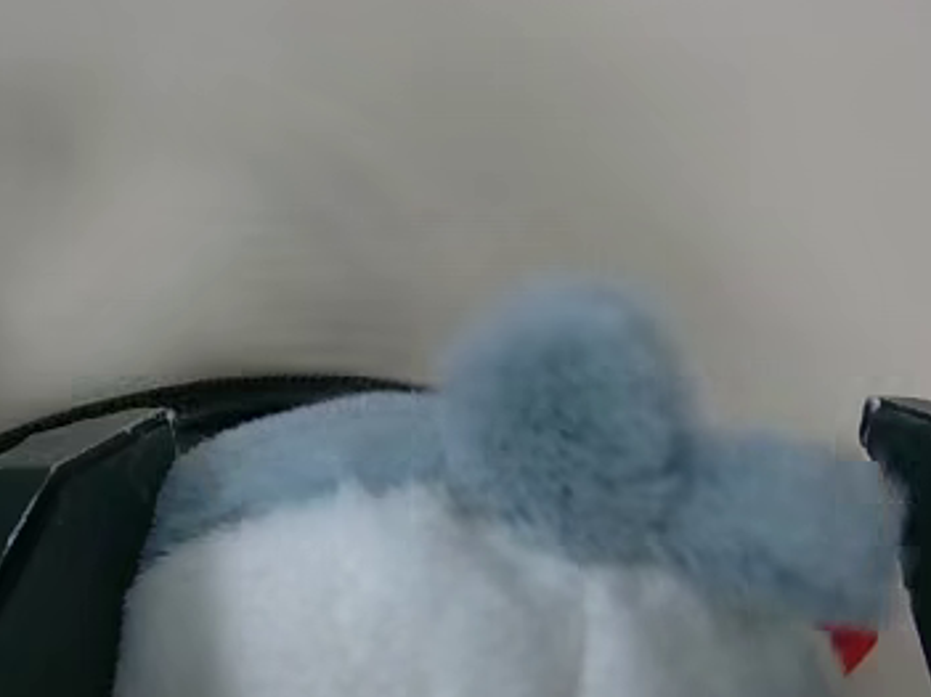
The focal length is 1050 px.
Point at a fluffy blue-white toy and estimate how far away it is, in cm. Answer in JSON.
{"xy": [478, 653], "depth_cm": 8.4}
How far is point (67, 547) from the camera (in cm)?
7.6
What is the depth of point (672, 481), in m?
0.089
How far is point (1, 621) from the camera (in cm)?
6.6
